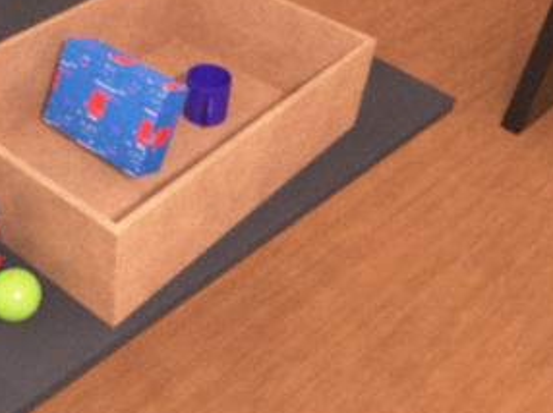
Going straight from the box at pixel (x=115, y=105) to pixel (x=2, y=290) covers 0.36 m.
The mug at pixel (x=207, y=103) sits 1.30 m from the camera.
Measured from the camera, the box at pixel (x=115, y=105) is 1.20 m away.
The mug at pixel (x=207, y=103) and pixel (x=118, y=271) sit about 0.42 m from each other.
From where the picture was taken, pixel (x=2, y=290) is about 0.97 m away.
